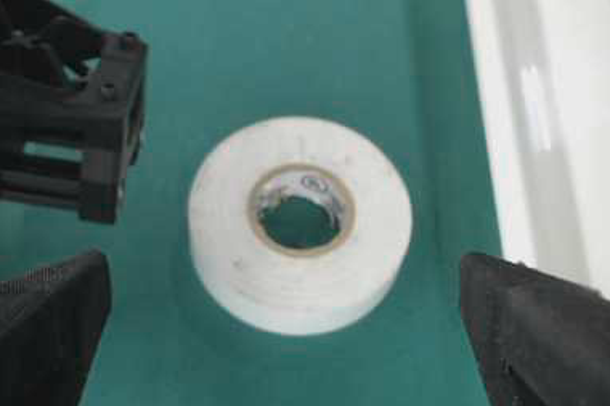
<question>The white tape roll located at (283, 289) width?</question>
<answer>7.3 cm</answer>
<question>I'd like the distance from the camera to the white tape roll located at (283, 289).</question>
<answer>33.3 cm</answer>
